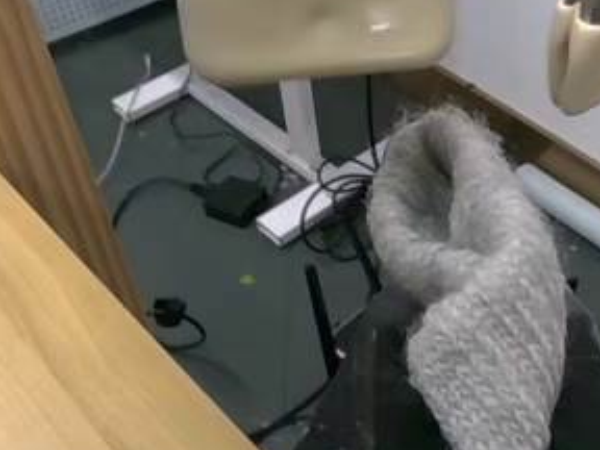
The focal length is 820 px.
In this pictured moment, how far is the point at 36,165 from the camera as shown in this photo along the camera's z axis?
0.431m

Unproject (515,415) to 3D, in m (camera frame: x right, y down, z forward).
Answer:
(0.017, 0.015, 0.064)

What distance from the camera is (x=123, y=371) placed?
29.5cm

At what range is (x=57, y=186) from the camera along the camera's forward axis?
0.441 m

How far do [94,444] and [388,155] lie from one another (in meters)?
0.209

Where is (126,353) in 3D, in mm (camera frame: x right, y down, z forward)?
(-62, 45, 301)

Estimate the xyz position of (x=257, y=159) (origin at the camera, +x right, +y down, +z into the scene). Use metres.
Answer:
(-0.069, -0.111, 1.365)

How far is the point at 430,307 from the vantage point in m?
0.074

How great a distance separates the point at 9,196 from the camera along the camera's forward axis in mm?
382

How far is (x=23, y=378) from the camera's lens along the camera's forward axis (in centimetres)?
30.0

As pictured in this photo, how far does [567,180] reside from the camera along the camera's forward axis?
3.989ft

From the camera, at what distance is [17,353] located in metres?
0.310

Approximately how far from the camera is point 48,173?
0.437 m

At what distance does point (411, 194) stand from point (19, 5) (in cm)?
34.9
